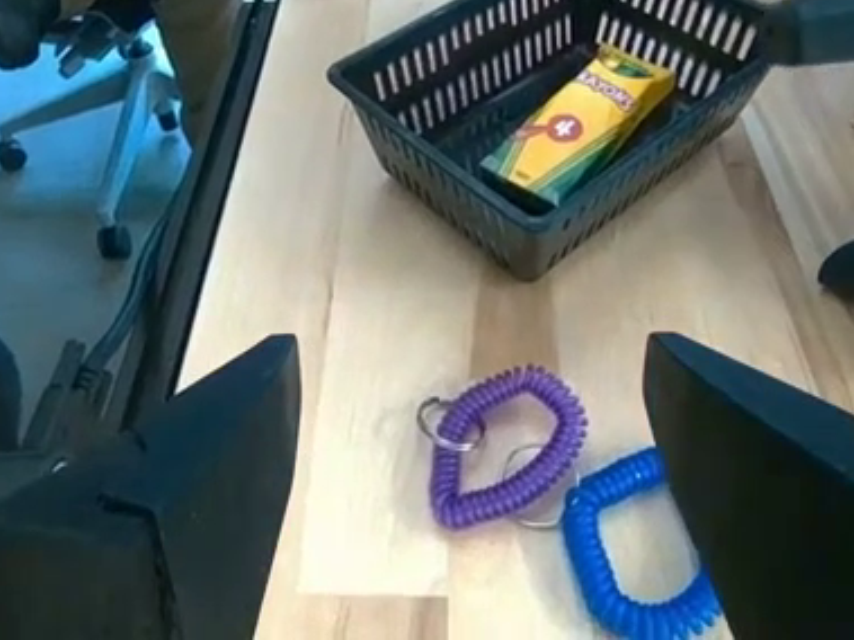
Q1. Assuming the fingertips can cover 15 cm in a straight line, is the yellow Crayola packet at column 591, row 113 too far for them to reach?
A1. yes

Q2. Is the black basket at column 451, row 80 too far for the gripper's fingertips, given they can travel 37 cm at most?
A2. no

